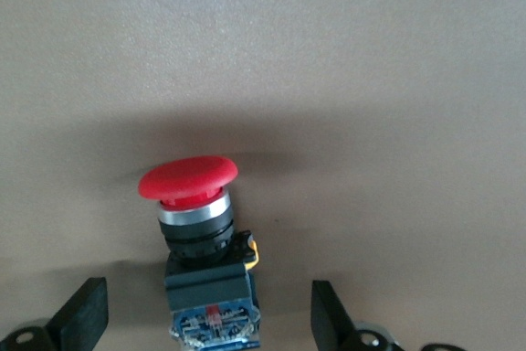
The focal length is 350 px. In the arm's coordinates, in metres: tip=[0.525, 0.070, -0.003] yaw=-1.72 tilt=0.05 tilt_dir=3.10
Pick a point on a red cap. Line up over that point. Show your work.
Red cap: at (185, 184)
Going straight down, the gripper lands at: (212, 289)
Offset right in the image ≈ -0.007 m
Offset up in the image ≈ 0.056 m
Image right, in the arm's axes = (cos(yaw), sin(yaw)) = (cos(-1.72), sin(-1.72)) = (-0.149, -0.989)
Image up, in the arm's axes = (-sin(yaw), cos(yaw)) = (0.989, -0.149)
Move = offset right × image right + offset up × image up = -0.007 × (-0.149, -0.989) + 0.056 × (0.989, -0.149) = (0.056, -0.001) m
Target = tip + move = (0.525, 0.070) + (0.056, -0.001) = (0.581, 0.069) m
Distance to move = √(0.056² + (-0.001)²) = 0.056 m
Lined up before moving (within 0.02 m)? 0.056 ≥ 0.02, so no
